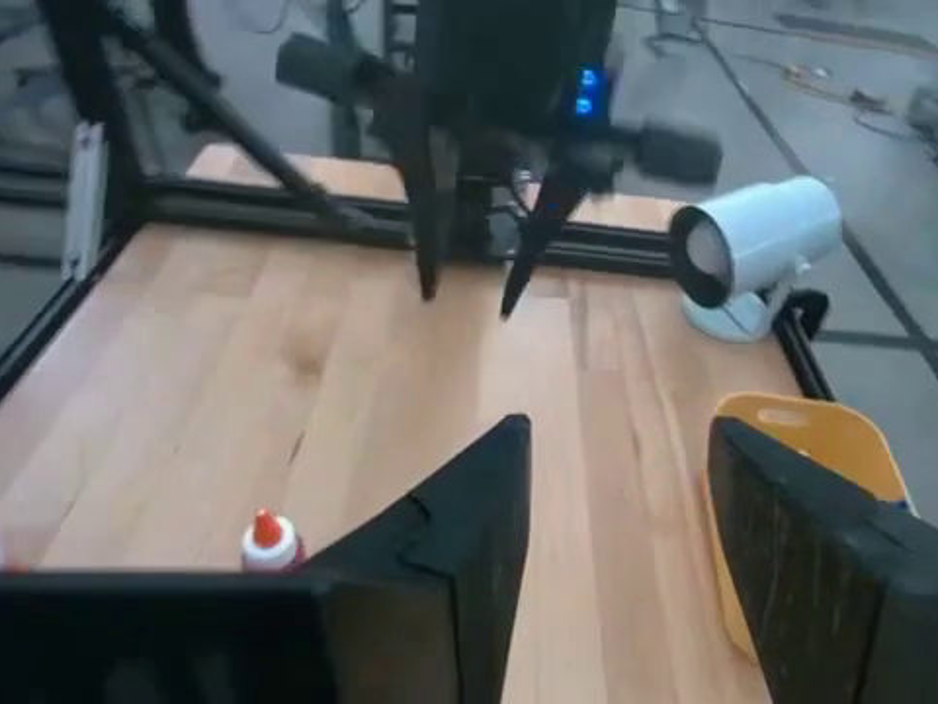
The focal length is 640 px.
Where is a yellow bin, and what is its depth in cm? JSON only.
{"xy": [823, 429], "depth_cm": 54.2}
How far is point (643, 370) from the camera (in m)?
0.65
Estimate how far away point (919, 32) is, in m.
4.33
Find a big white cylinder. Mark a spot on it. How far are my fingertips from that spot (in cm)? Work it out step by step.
Where the fingertips would meet: at (622, 453), depth ≈ 10.9 cm
Big white cylinder: at (767, 227), depth ≈ 61.8 cm
Ahead = object depth - fingertip depth = 61.8 - 10.9 = 50.9 cm
Right of the fingertips ≈ 19.1 cm
Down from the fingertips ≈ -13.3 cm
Distance = √(ahead² + right² + down²) = √(50.9² + 19.1² + (-13.3)²) = 56.0 cm
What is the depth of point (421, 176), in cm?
27.1
